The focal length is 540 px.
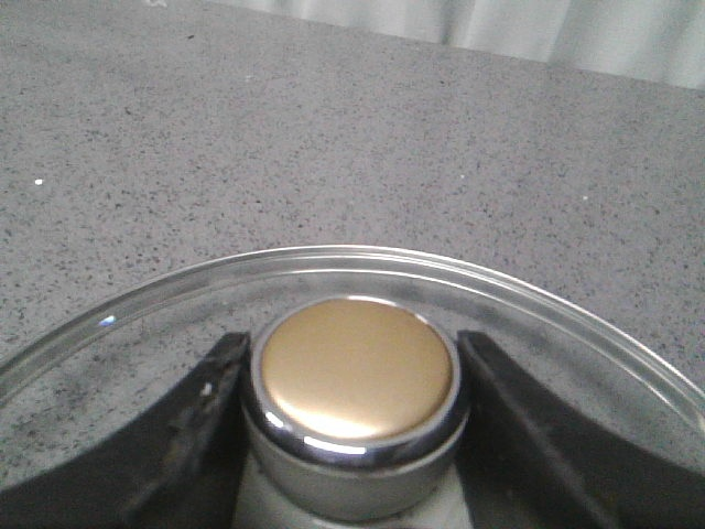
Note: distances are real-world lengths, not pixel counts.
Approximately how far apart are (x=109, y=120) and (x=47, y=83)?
82mm

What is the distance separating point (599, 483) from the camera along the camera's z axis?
6.5 centimetres

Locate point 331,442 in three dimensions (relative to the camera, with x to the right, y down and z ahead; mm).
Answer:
(-3, 30, 82)

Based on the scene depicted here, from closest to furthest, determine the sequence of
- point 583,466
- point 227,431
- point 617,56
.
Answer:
1. point 583,466
2. point 227,431
3. point 617,56

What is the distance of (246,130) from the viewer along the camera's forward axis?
0.383 meters

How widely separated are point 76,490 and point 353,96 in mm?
404

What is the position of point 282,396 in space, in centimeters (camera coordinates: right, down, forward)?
(-1.2, 2.5, 8.9)

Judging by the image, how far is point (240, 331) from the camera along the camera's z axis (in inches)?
9.57

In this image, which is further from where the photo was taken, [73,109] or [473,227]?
[73,109]

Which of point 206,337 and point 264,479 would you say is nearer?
point 264,479

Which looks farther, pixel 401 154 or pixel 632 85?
pixel 632 85

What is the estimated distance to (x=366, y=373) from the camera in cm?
9.4

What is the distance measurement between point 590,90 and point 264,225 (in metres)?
0.332

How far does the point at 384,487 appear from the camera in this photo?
8.4 centimetres

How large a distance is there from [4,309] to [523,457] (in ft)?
0.801

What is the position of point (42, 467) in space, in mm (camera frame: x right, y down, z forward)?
(-107, 78, 189)

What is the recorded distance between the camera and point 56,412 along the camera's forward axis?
0.670ft

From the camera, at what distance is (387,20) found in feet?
1.672

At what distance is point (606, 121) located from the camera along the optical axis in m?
0.432

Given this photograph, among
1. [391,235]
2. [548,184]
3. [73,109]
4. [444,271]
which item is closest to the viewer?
[444,271]

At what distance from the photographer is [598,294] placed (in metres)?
0.278

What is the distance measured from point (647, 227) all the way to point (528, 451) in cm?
29.2

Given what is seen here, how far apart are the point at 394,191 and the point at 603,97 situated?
24.5cm
